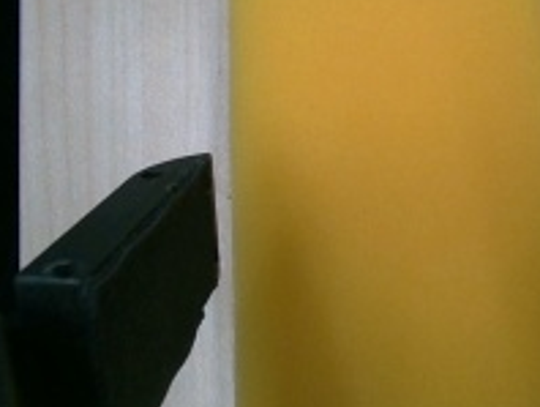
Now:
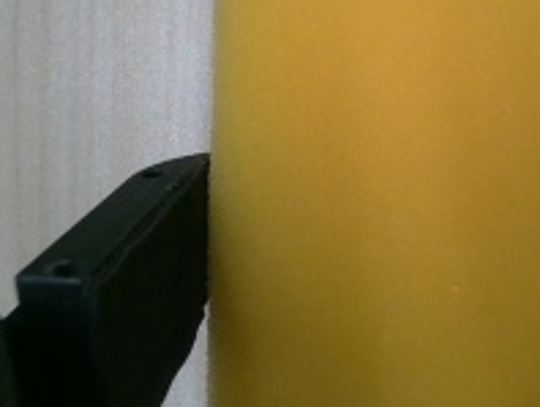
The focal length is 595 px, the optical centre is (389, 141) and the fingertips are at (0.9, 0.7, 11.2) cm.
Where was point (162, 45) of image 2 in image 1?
[180, 63]
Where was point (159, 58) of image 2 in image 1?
[179, 74]
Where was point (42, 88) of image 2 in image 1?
[87, 103]
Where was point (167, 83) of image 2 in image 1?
[186, 98]
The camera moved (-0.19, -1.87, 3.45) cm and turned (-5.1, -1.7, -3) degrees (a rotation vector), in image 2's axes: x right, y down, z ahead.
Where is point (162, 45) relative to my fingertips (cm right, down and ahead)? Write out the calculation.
Same point in image 1: (180, 63)
Lens distortion: small
Corrected for the turn = (180, 63) rotated by (5.1, 1.7, 3) degrees = (202, -1)
Shift in y = -1 − 45 = -46 px
Pixels from centre = -1 − 141 = -142 px
Depth = (focal length × move down − pixels from centre × move ahead) / shift = (595 × (-1.87) − (-142) × 3.45) / (-46) = (-1112.65 − (-489.9)) / (-46) = -622.75 / (-46) = 13.5 cm
Right of the camera = (x − centre x) × depth / focal length = (162 − 389) × 13.5 / 595 = -5.2 cm
Down from the camera = (y − centre y) × depth / focal length = (45 − 141) × 13.5 / 595 = -2.2 cm
Offset = (right, down, depth) − fingertips = (-5.2, -2.2, 13.5) − (0.9, 0.7, 11.2) = (-6.1, -2.9, 2.3) cm
Would the fingertips close on that exact spot? no
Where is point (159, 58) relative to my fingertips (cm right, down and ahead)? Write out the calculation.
Same point in image 1: (179, 74)
Lens distortion: small
Corrected for the turn = (179, 74) rotated by (5.1, 1.7, 3) degrees = (201, 10)
Shift in y = 10 − 58 = -48 px
Pixels from centre = 10 − 141 = -131 px
Depth = (focal length × move down − pixels from centre × move ahead) / shift = (595 × (-1.87) − (-131) × 3.45) / (-48) = (-1112.65 − (-451.95)) / (-48) = -660.7 / (-48) = 13.8 cm
Right of the camera = (x − centre x) × depth / focal length = (159 − 389) × 13.8 / 595 = -5.3 cm
Down from the camera = (y − centre y) × depth / focal length = (58 − 141) × 13.8 / 595 = -1.9 cm
Offset = (right, down, depth) − fingertips = (-5.3, -1.9, 13.8) − (0.9, 0.7, 11.2) = (-6.2, -2.6, 2.6) cm
Would the fingertips close on that exact spot? no
